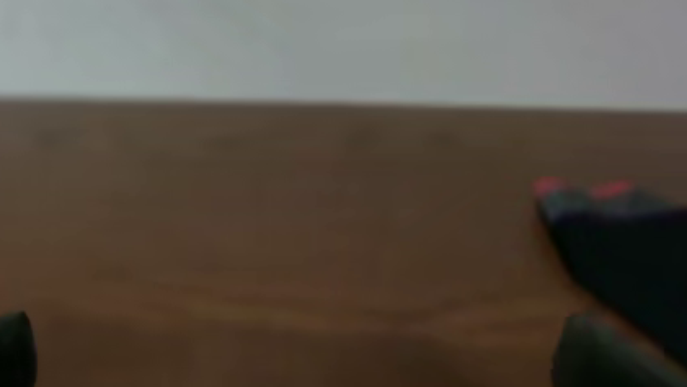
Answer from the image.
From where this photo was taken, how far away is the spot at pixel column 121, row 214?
41.9 centimetres

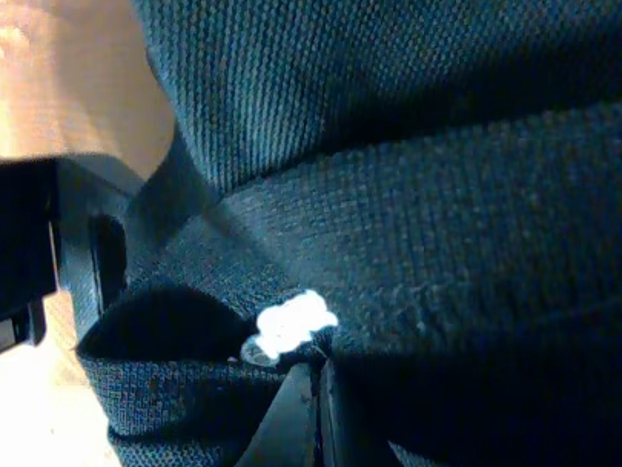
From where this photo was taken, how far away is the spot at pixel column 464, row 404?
9.0 centimetres

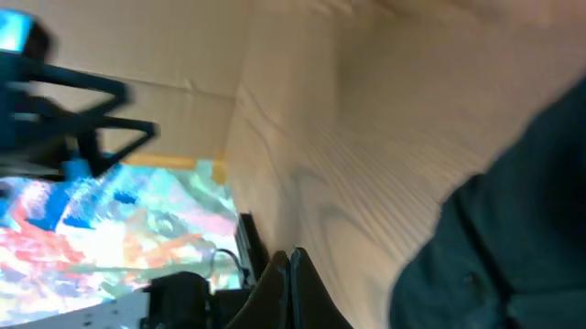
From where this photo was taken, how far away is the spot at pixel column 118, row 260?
100.3 centimetres

